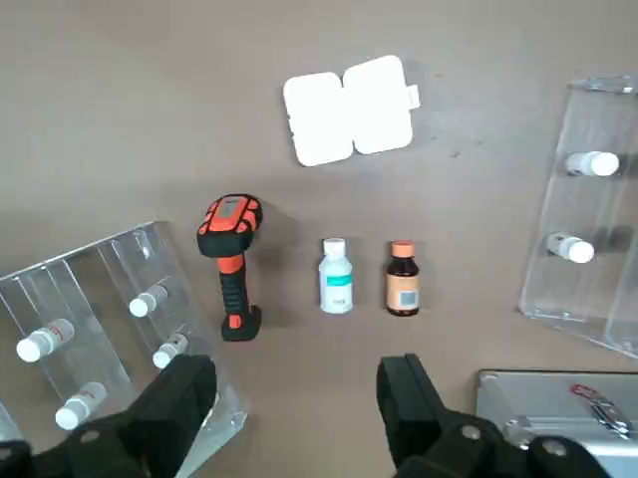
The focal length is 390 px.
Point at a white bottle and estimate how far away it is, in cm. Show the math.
Position in the image: (335, 268)
Opposite edges: (334, 238), (336, 313)
Apparent size = √((336 - 334)² + (313 - 238)²) = 75 px
Real size ≈ 10.3 cm
Depth = focal length × real size / apparent size = 390 × 10.3 / 75 = 53.6 cm
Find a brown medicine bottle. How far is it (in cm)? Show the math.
Position in the image: (402, 303)
Opposite edges: (403, 241), (403, 316)
Apparent size = 316 - 241 = 75 px
Real size ≈ 10.2 cm
Depth = focal length × real size / apparent size = 390 × 10.2 / 75 = 53.0 cm
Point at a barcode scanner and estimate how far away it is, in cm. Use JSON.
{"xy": [229, 228], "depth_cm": 45.6}
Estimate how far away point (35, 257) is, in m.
0.595
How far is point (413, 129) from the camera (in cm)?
50.7
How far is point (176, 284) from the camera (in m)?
0.588
